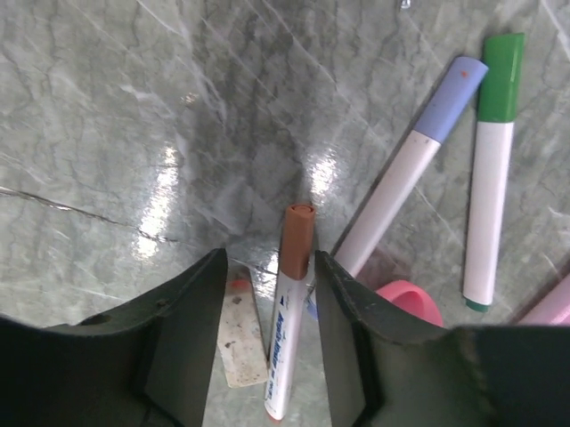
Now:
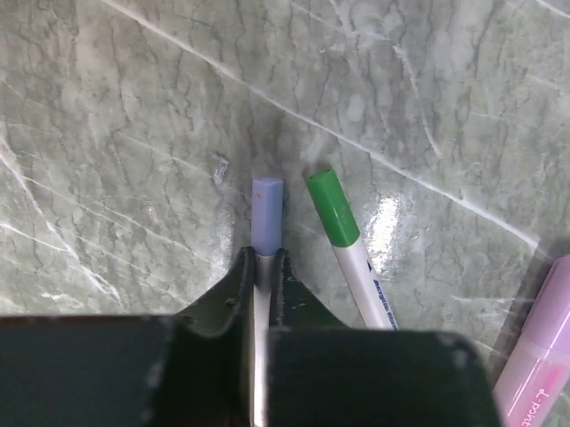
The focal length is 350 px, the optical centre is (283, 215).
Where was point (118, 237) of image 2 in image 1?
[256, 38]
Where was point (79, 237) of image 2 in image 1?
[205, 20]
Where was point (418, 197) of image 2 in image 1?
out of view
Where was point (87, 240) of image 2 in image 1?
[214, 28]
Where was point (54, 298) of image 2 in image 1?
[139, 96]
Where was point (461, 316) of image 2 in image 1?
[546, 229]
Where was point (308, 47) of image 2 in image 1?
out of view
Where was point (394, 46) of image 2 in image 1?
out of view
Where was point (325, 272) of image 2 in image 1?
[457, 151]
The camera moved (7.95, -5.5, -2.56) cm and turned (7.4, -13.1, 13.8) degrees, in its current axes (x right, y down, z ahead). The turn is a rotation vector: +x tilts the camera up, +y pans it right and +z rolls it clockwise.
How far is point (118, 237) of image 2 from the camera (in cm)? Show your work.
Same point in image 1: (256, 38)
Lens distortion: small
With the camera's turn undone = (256, 38) rotated by (-7.4, 13.1, -13.8) degrees = (301, 93)
Shift in x = 301 - 118 = 183 px
Pixels from centre = 301 - 283 = 18 px
Depth = (focal length * move right - pixels from centre * move ahead) / shift = (350 * 7.95 - 18 * (-2.56)) / 183 = (2782.5 - (-46.08)) / 183 = 2828.58 / 183 = 15.5 cm
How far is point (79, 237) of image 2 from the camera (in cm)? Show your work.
Same point in image 1: (205, 20)
Lens distortion: small
With the camera's turn undone = (205, 20) rotated by (-7.4, 13.1, -13.8) degrees = (253, 93)
Shift in x = 253 - 79 = 174 px
Pixels from centre = 253 - 283 = -30 px
Depth = (focal length * move right - pixels from centre * move ahead) / shift = (350 * 7.95 - (-30) * (-2.56)) / 174 = (2782.5 - 76.8) / 174 = 2705.7 / 174 = 15.5 cm
